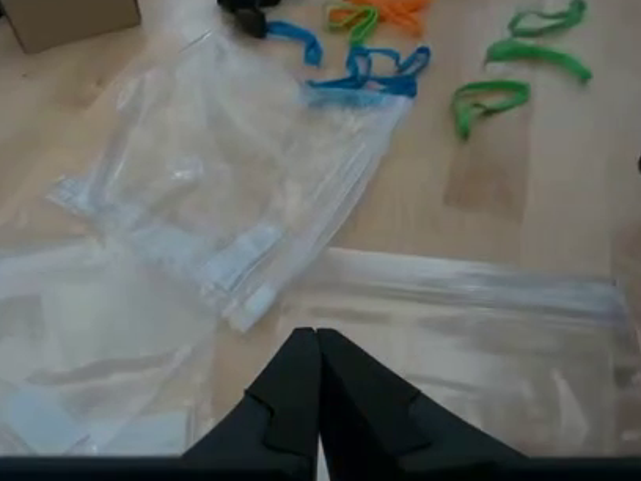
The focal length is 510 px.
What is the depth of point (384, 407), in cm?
7.0
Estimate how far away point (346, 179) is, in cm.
30.7
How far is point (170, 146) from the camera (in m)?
0.339
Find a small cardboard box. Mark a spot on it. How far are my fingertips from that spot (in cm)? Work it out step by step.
Where the fingertips would meet: at (317, 354), depth ≈ 11.0 cm
Small cardboard box: at (63, 10), depth ≈ 41.4 cm
Forward = object depth - fingertip depth = 41.4 - 11.0 = 30.4 cm
Right of the fingertips ≈ -18.0 cm
Down from the fingertips ≈ -22.8 cm
Total distance = √(forward² + right² + down²) = √(30.4² + (-18.0)² + (-22.8)²) = 42.0 cm
